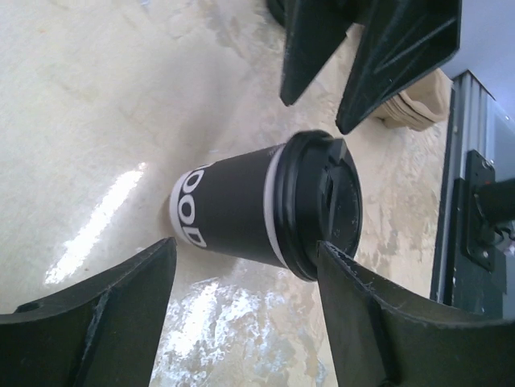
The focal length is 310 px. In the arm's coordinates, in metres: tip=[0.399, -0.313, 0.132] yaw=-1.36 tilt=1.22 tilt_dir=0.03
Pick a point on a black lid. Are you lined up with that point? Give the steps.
Black lid: pixel (317, 201)
Going straight down, the gripper lands at: (182, 270)
Error right in the image ≈ 0.031 m
Error up in the image ≈ 0.023 m
Image right, in the arm's axes = (cos(yaw), sin(yaw)) = (cos(-1.36), sin(-1.36)) = (0.209, -0.978)
Image up, in the arm's axes = (-sin(yaw), cos(yaw)) = (0.978, 0.209)
Move = error right × image right + error up × image up = 0.031 × (0.209, -0.978) + 0.023 × (0.978, 0.209) = (0.029, -0.026) m
Goal = tip + move = (0.399, -0.313) + (0.029, -0.026) = (0.428, -0.339) m
Length of the move = √(0.029² + (-0.026)²) = 0.039 m
Lined up (within 0.02 m)? 0.039 ≥ 0.02, so no
